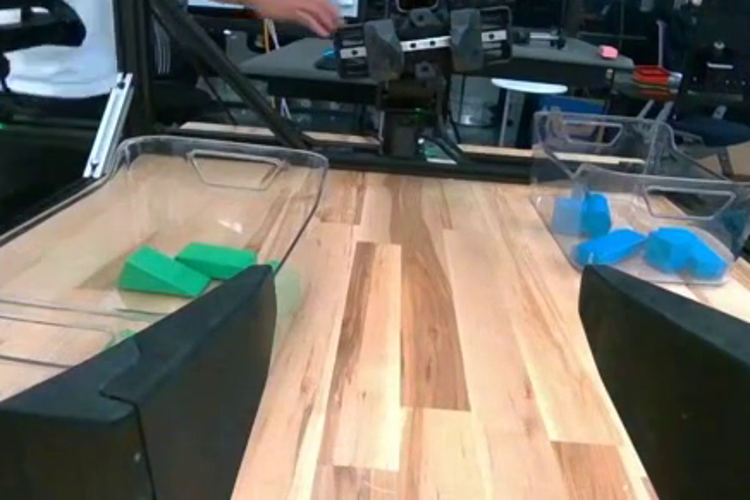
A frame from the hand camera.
| fingertip-to-green block seen at column 155, row 275 lateral offset | Left by 0.186 m. |
| fingertip plane to the green block seen at column 155, row 275 | 0.283 m. |
